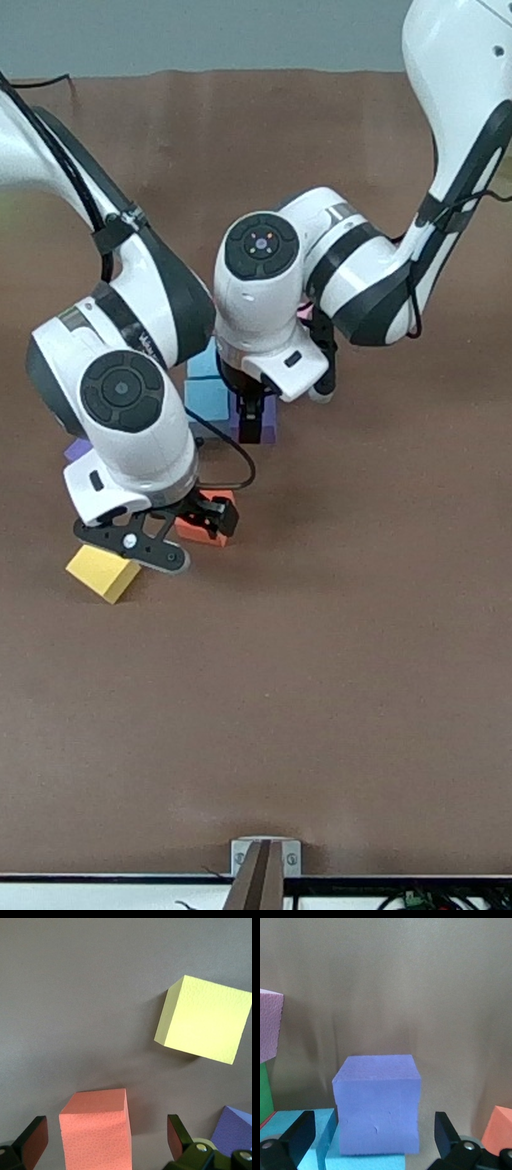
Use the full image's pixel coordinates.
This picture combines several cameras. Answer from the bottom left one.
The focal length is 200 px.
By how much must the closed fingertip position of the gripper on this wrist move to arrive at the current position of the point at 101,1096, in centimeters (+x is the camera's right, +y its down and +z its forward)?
(-1.1, -0.4, 5.3)

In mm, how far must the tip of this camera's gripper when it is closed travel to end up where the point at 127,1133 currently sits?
37

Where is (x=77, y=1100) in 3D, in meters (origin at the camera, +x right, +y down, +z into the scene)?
(-0.051, 0.059, 0.212)

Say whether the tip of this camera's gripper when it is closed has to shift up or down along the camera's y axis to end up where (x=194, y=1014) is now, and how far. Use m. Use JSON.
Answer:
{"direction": "up", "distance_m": 0.084}

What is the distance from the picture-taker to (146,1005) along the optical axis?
228 mm

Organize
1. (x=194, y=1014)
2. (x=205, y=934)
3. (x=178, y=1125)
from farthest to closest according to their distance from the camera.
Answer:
(x=205, y=934) → (x=194, y=1014) → (x=178, y=1125)

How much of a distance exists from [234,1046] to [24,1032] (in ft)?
0.719

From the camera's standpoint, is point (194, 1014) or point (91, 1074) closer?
point (194, 1014)

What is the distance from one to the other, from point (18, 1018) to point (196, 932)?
222 mm

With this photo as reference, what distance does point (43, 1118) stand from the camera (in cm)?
14.1

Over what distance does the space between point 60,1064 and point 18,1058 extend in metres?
0.052

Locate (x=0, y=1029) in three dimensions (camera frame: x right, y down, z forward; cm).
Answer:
(-14.8, -1.8, 23.3)

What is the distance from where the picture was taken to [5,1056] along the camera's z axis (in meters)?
0.236

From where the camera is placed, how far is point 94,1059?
0.235 metres

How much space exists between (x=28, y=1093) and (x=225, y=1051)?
21.7 centimetres

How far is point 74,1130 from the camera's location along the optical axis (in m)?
0.178

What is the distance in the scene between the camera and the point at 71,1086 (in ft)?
0.781

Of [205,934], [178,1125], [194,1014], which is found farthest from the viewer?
[205,934]

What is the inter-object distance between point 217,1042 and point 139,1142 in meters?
0.153

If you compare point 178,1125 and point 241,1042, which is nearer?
point 178,1125

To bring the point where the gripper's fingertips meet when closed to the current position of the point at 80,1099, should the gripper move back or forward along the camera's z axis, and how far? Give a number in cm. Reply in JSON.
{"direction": "forward", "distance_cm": 5.1}

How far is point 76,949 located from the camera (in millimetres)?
225

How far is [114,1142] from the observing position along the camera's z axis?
17.8cm

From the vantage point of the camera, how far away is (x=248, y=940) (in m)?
0.222

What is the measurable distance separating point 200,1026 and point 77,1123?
13.4 cm

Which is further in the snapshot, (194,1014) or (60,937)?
(60,937)

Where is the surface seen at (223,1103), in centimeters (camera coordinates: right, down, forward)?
(11.3, 6.9, 23.7)
